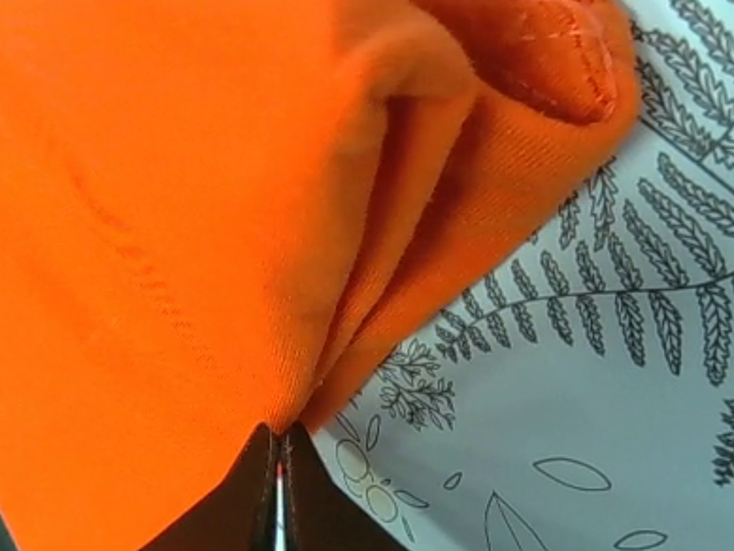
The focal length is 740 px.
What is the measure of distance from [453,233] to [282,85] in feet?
0.111

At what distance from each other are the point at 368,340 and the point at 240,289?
0.026 metres

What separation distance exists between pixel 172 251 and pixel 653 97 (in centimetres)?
9.4

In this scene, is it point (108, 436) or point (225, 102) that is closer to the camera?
point (225, 102)

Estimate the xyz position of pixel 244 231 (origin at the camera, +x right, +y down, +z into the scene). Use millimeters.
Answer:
(-22, -8, 130)

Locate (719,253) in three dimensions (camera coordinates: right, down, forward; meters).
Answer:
(0.042, -0.002, 0.094)

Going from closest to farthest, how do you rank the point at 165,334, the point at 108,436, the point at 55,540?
the point at 165,334 < the point at 108,436 < the point at 55,540

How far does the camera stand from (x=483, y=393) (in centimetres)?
12.4

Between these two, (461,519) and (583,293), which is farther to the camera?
(461,519)

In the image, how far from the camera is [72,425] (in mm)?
189

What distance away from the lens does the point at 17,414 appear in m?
0.200

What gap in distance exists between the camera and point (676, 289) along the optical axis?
9.9cm

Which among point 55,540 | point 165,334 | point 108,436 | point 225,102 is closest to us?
point 225,102

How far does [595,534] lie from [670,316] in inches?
1.55

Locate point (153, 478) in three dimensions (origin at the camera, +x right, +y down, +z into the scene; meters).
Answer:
(-0.053, 0.050, 0.177)

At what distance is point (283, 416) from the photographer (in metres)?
0.137

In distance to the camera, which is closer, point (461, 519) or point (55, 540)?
point (461, 519)

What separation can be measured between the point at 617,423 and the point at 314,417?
61 mm

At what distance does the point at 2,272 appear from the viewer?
194 mm

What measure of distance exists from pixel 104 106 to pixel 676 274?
0.370 ft

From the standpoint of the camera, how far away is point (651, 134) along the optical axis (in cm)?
9.6

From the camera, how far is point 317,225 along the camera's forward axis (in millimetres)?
115

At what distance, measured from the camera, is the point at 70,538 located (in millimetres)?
200
